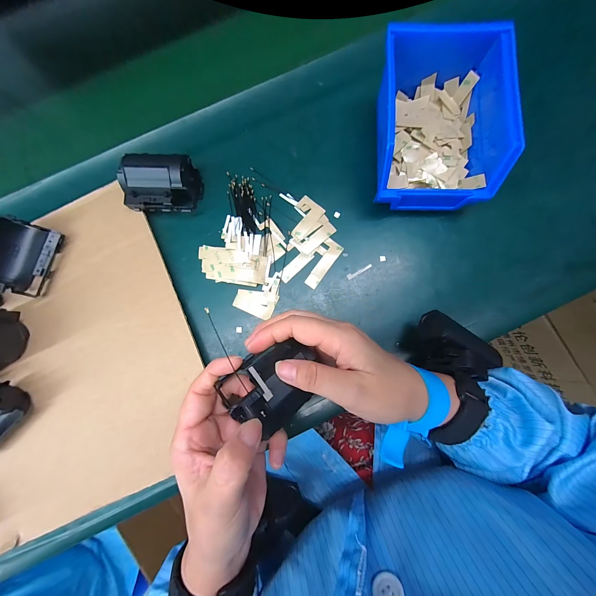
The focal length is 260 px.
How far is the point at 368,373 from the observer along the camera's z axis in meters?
0.164

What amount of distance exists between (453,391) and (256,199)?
0.843 feet

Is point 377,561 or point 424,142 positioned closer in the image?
point 377,561

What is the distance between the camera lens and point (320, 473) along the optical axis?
299mm

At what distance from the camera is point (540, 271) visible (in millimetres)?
264

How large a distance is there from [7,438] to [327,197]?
408mm

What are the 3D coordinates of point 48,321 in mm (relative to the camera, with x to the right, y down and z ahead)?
(-262, 25, 270)

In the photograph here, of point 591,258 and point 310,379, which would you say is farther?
point 591,258

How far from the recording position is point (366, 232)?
27.4cm

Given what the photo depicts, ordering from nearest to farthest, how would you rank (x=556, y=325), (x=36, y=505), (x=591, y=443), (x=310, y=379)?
(x=310, y=379) < (x=591, y=443) < (x=36, y=505) < (x=556, y=325)

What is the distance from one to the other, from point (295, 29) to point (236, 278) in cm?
33.1

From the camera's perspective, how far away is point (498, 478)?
0.203 m

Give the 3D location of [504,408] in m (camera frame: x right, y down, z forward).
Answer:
(0.163, 0.087, 0.203)

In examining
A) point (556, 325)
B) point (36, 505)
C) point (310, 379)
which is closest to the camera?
point (310, 379)

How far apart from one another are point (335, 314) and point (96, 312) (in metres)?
0.248

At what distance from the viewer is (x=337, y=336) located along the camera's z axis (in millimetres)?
171

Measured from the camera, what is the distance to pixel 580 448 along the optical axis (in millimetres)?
194

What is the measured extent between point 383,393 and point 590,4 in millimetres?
508

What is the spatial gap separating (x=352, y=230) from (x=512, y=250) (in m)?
0.171

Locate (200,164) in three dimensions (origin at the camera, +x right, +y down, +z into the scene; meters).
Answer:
(-0.107, -0.147, 0.282)

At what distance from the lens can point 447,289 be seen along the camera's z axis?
0.884 feet

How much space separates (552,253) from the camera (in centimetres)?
26.9
